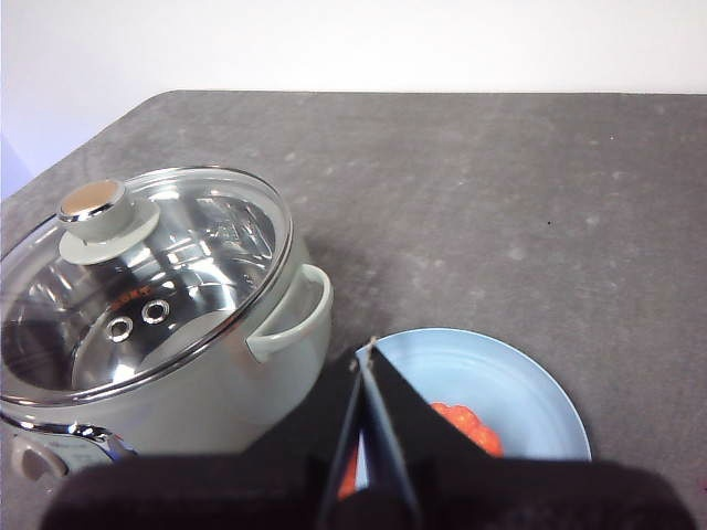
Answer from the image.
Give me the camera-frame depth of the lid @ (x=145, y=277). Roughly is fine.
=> about 0.45 m
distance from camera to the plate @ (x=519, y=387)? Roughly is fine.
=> about 0.37 m
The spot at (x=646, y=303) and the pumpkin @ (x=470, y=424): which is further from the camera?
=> the spot at (x=646, y=303)
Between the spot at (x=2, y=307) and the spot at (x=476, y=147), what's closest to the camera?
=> the spot at (x=2, y=307)
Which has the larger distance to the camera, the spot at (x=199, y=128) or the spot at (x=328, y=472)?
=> the spot at (x=199, y=128)
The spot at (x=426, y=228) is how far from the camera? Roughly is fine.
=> about 0.54 m
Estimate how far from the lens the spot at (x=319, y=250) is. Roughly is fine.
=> about 0.55 m
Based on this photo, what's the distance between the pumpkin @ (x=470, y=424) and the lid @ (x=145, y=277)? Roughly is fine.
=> about 0.31 m
